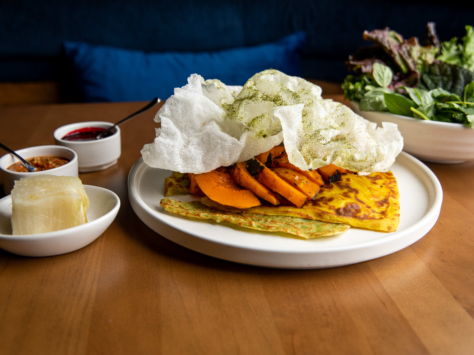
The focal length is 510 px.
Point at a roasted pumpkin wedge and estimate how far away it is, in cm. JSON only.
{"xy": [225, 190], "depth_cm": 45.4}
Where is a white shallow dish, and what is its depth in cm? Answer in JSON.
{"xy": [287, 244], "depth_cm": 41.2}
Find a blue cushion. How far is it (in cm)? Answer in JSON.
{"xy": [172, 67], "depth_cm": 106.3}
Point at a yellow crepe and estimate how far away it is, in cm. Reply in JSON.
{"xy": [343, 202], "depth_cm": 45.1}
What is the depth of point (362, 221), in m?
0.434
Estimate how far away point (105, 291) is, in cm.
38.2
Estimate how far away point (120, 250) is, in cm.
42.6
